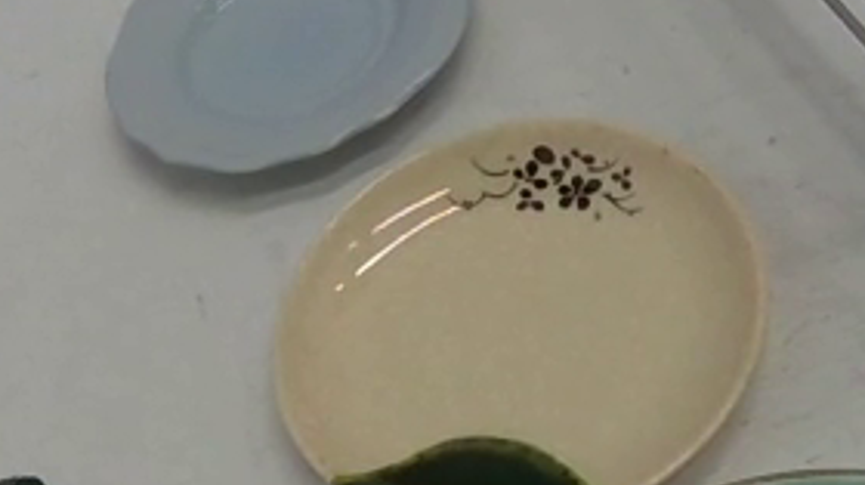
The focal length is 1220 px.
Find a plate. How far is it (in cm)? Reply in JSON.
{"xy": [520, 332], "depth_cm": 37.7}
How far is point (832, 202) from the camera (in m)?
0.375
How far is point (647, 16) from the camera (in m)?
0.441
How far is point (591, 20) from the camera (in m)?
0.447
